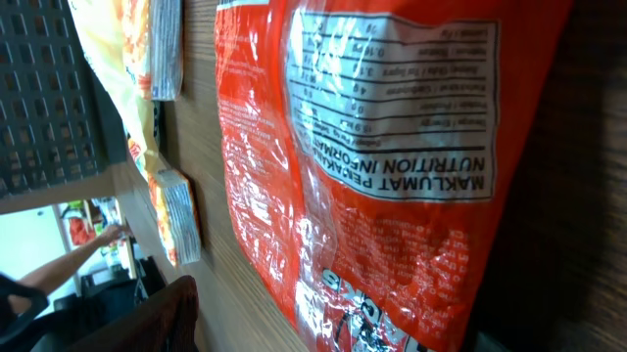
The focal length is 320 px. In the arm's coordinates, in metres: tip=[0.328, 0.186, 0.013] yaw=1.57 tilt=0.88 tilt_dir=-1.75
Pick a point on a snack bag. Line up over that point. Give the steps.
Snack bag: at (379, 91)
Going straight down, the gripper lands at: (309, 291)
Offset right in the picture ≈ 0.026 m
Offset up in the picture ≈ 0.058 m
Picture right, in the arm's axes = (cos(yaw), sin(yaw)) = (cos(1.57), sin(1.57)) = (0.001, 1.000)
Picture up, in the arm's axes = (-sin(yaw), cos(yaw)) = (-1.000, 0.001)
Move = offset right × picture right + offset up × picture up = 0.026 × (0.001, 1.000) + 0.058 × (-1.000, 0.001) = (-0.058, 0.026) m
Target = tip + move = (0.328, 0.186) + (-0.058, 0.026) = (0.270, 0.212) m
Distance to move = √((-0.058)² + 0.026²) = 0.064 m
Lined up already (within 0.02 m)? 0.064 ≥ 0.02, so no
